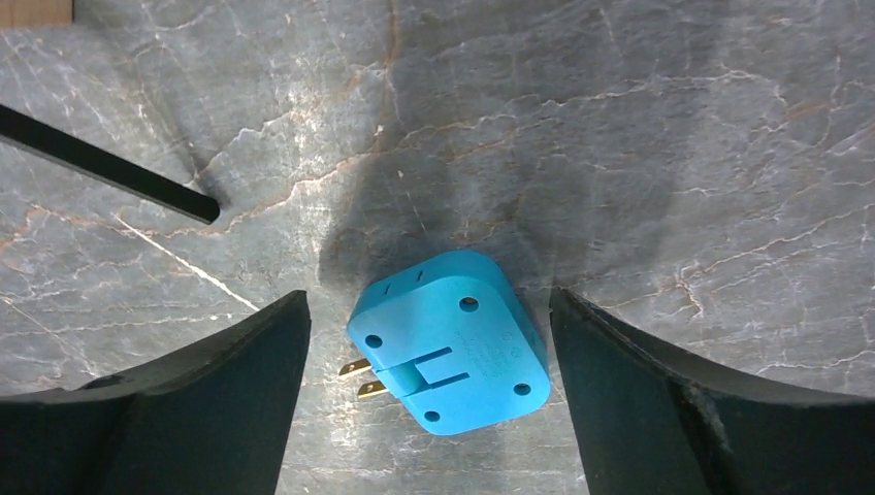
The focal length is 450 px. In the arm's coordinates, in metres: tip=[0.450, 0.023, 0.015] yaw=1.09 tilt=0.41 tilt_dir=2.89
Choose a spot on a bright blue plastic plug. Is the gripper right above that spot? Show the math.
Bright blue plastic plug: pixel (442, 330)
Going straight down, the gripper lands at: (430, 299)
Error right in the image ≈ 0.005 m
Error up in the image ≈ -0.007 m
Image right, in the arm's axes = (cos(yaw), sin(yaw)) = (cos(1.09), sin(1.09)) = (0.462, 0.887)
Image up, in the arm's axes = (-sin(yaw), cos(yaw)) = (-0.887, 0.462)
Move = error right × image right + error up × image up = 0.005 × (0.462, 0.887) + (-0.007) × (-0.887, 0.462) = (0.009, 0.001) m
Goal = tip + move = (0.450, 0.023) + (0.009, 0.001) = (0.459, 0.024) m
Length of the move = √(0.009² + 0.001²) = 0.009 m
Lined up (within 0.02 m)? 0.009 < 0.02, so yes
